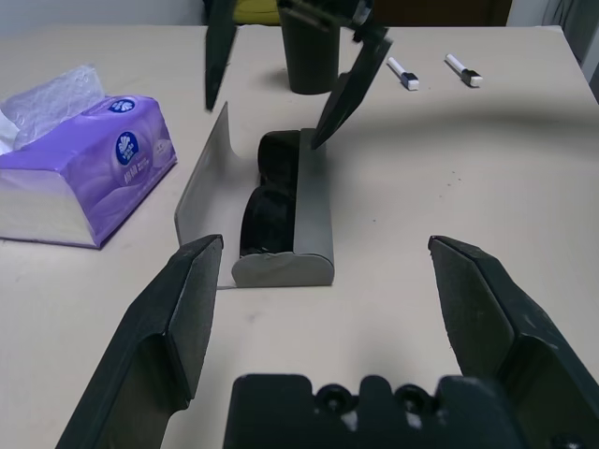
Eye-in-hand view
**What's the distance from my viewpoint to point <206, 149>? Tell me briefly.**
In camera coordinates, point <206, 149> has a depth of 24.3 centimeters.

**Point <279, 89> is how far from the camera? Tell me briefly.**
Relative to the camera, point <279, 89> sits at a depth of 46.8 centimeters.

**Estimate depth: point <474, 35>. Tell me briefly.**
Looking through the camera, point <474, 35> is about 59.1 centimeters away.

**how far apart point <471, 152> and point <279, 89>
Tell me briefly.**
The direct distance between point <471, 152> and point <279, 89> works out to 25.7 centimeters.

**Depth comparison between point <387, 254> and point <471, 152>: which is farther? Tell me briefly.**
Of point <387, 254> and point <471, 152>, the one farther from the camera is point <471, 152>.

**Does the camera see point <2, 186> at a greater distance than point <329, 77>? True or false?**
False

**What's the 3D distance point <387, 254> to point <474, 35>? Tell me briefly.**
The 3D distance between point <387, 254> and point <474, 35> comes to 54.1 centimeters.

